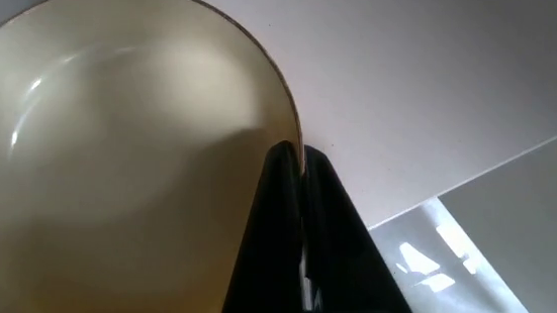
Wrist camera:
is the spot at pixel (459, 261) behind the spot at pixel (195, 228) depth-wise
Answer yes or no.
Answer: Yes
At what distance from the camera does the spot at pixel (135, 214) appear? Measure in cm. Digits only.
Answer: 17.2
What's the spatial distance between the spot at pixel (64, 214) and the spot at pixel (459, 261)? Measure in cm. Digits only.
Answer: 60.7
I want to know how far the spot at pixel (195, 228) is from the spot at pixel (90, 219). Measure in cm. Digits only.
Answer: 5.5
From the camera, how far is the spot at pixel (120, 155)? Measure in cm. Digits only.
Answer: 17.3
